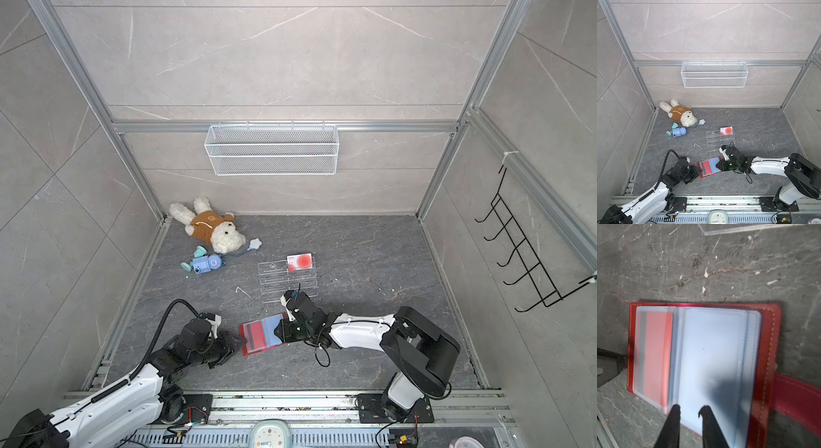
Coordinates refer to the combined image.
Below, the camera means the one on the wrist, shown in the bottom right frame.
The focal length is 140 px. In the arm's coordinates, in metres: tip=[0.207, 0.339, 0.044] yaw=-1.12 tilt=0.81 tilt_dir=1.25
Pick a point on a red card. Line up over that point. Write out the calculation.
Red card: at (656, 356)
Spot straight below the gripper: (707, 399)
Error right in the image ~ -0.058 m
Error up in the image ~ 0.028 m
Image right, in the arm's axes = (cos(yaw), sin(yaw)) = (cos(-1.12), sin(-1.12)) = (0.436, -0.900)
Image up, in the arm's axes = (-sin(yaw), cos(yaw)) = (0.900, 0.436)
Move = error right * image right + error up * image up = -0.058 * (0.436, -0.900) + 0.028 * (0.900, 0.436) = (0.000, 0.064) m
New position = tip + move = (0.207, 0.339) + (0.000, 0.064) = (0.207, 0.403) m
Distance to move = sqrt(0.000**2 + 0.064**2) = 0.064 m
Lined up before moving (within 0.02 m)? 0.064 >= 0.02, so no
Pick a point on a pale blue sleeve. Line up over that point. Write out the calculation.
Pale blue sleeve: at (716, 356)
Spot straight below the gripper: (707, 399)
Error right in the image ~ 0.009 m
Error up in the image ~ 0.031 m
Image right, in the arm's axes = (cos(yaw), sin(yaw)) = (cos(-1.12), sin(-1.12)) = (0.436, -0.900)
Image up, in the arm's axes = (-sin(yaw), cos(yaw)) = (0.900, 0.436)
Move = error right * image right + error up * image up = 0.009 * (0.436, -0.900) + 0.031 * (0.900, 0.436) = (0.032, 0.005) m
New position = tip + move = (0.207, 0.339) + (0.032, 0.005) = (0.239, 0.344) m
Distance to move = sqrt(0.032**2 + 0.005**2) = 0.032 m
Lined up before moving (within 0.02 m)? 0.032 >= 0.02, so no
